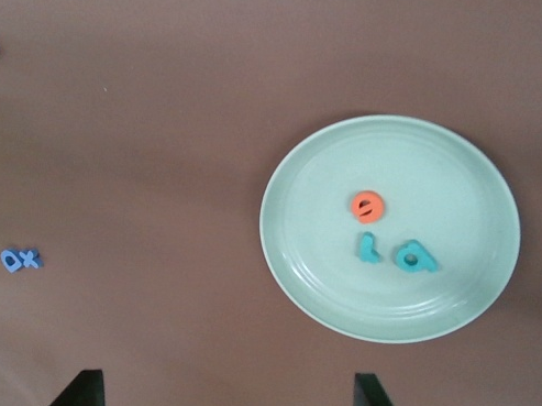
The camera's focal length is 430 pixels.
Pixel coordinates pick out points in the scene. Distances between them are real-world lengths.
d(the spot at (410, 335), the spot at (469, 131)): 17.5 cm
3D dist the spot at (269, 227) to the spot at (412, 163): 12.8 cm
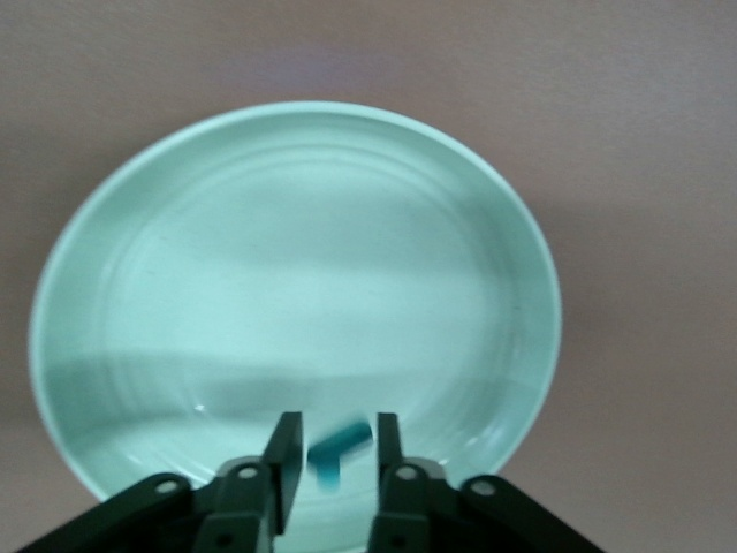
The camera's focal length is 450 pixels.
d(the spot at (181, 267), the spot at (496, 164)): 13.1 cm
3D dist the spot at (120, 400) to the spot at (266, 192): 10.1 cm
